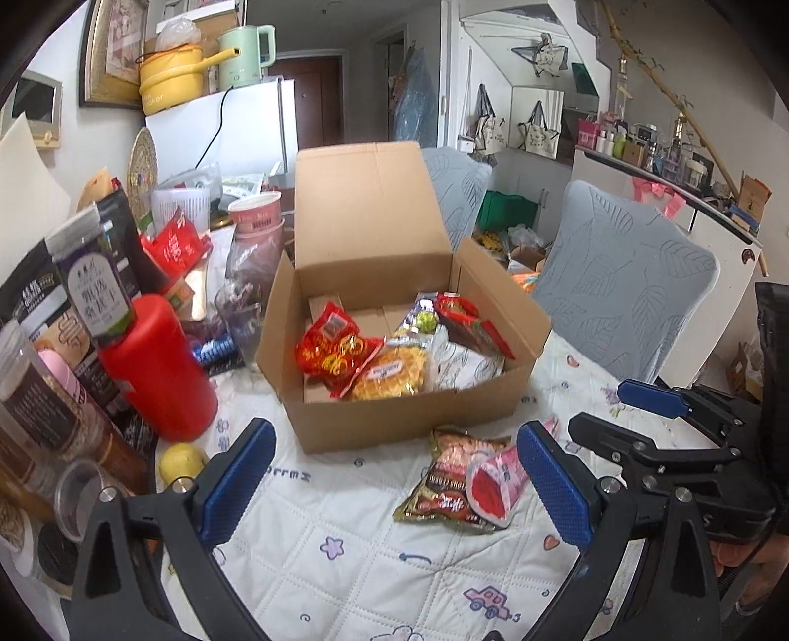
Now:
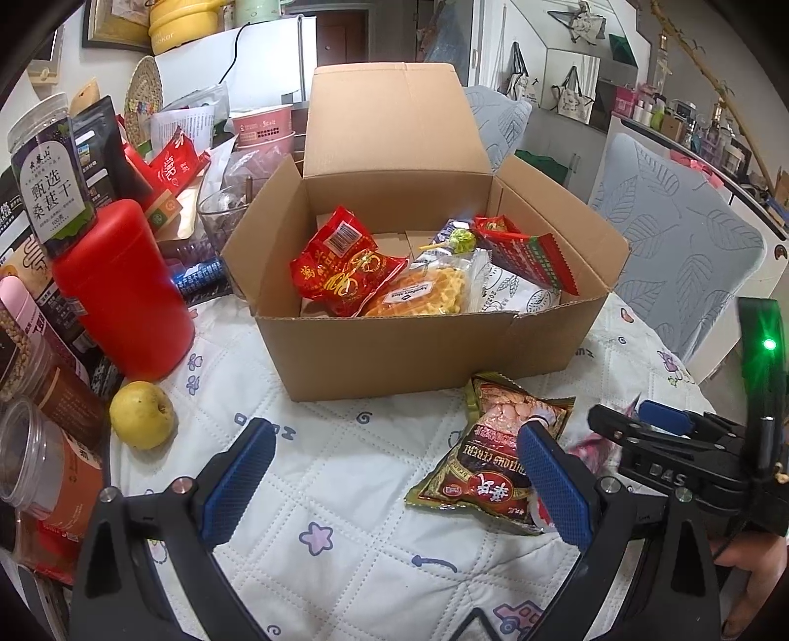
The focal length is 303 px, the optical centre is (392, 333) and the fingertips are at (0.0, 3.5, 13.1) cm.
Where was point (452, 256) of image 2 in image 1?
[419, 333]
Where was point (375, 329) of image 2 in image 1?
[362, 406]
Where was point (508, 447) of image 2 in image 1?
[459, 475]
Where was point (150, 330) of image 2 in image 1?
[183, 401]
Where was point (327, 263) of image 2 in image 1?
[322, 345]
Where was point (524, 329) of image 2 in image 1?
[468, 395]
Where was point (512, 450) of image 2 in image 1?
[462, 476]
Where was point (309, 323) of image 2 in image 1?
[317, 405]
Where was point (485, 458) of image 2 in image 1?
[444, 483]
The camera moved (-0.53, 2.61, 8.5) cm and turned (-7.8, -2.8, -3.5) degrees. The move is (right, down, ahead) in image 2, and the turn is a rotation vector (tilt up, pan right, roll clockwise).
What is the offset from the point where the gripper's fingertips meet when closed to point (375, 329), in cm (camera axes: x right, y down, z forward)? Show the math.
In image 1: (362, 406)
Lens distortion: small
Without the rotation = (362, 406) rotated by (7.8, 2.8, 3.5) degrees = (374, 362)
Shift in y = 362 - 329 = 33 px
Pixels from centre = 362 - 333 = 29 px
Depth = (focal length * move down - pixels from centre * move ahead) / shift = (303 * 2.61 - 29 * 8.5) / 33 = (790.83 - 246.5) / 33 = 544.33 / 33 = 16.5 cm
Right of the camera = (x - centre x) * depth / focal length = (375 - 392) * 16.5 / 303 = -0.9 cm
Down from the camera = (y - centre y) * depth / focal length = (329 - 333) * 16.5 / 303 = -0.2 cm
From the fingertips = (right, down, depth) - fingertips = (-0.9, -0.2, 16.5) - (0.0, 3.5, 13.1) = (-0.9, -3.7, 3.4) cm
Between the fingers? no
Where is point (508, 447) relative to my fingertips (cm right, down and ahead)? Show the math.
In image 1: (459, 475)
Lens distortion: too large to triangulate
Estimated depth: about 15.6 cm
Right of the camera: about 6.6 cm
Down from the camera: about 6.6 cm
From the fingertips = (right, down, depth) - fingertips = (6.6, 6.6, 15.6) - (0.0, 3.5, 13.1) = (6.6, 3.1, 2.5) cm
Between the fingers? no
